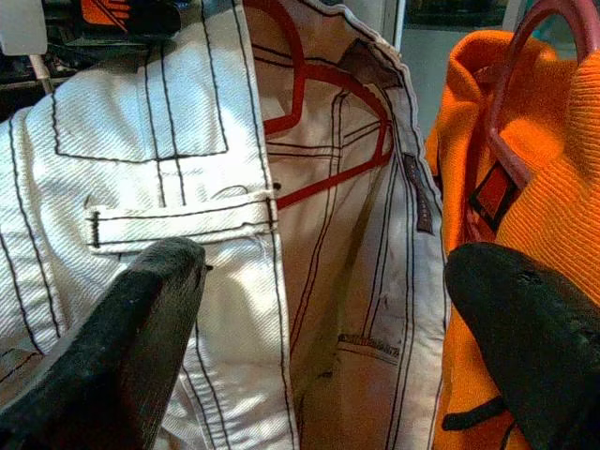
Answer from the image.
Query: Estimate depth: the point at column 100, row 224. Report lengths in inches.
Result: 4.5 inches
Query: Measure the point at column 452, row 53 to the point at column 466, row 99, straight line. Report lengths in inches.
Result: 1.0 inches
Query: Let me know the depth of the point at column 466, row 99. Report lengths in inches.
Result: 7.4 inches
Query: The point at column 331, row 169 is how far from the camera (inches)?
Result: 8.9 inches
Query: Estimate the real-world distance between the point at column 100, row 224 and the point at column 364, row 52. Report lengths in inches.
Result: 6.5 inches
Query: Work out how much farther the point at column 452, row 53 lies from the camera than the point at column 166, row 262 does. Report lengths in inches.
Result: 4.4 inches
Query: Please tell me the depth of the point at column 364, row 52 as seen from the camera. Report lengths in inches.
Result: 8.2 inches
Query: Please tell me the depth of the point at column 142, row 288 as seen from the camera. Report lengths in inches.
Result: 2.8 inches
